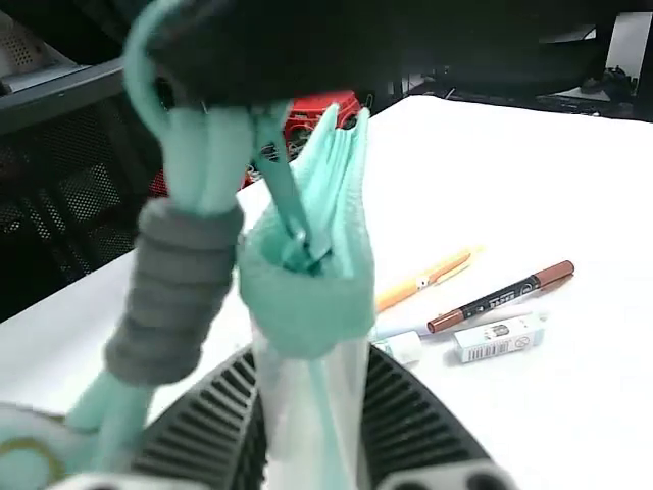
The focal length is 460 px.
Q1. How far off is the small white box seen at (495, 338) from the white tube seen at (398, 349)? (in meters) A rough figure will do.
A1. 0.06 meters

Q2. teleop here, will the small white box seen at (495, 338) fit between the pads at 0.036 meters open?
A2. yep

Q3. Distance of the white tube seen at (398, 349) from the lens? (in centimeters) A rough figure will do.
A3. About 31 centimeters.

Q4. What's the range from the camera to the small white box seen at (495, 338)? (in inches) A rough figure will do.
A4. 12 inches or so.

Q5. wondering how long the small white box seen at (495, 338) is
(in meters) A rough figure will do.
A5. Probably 0.06 meters.

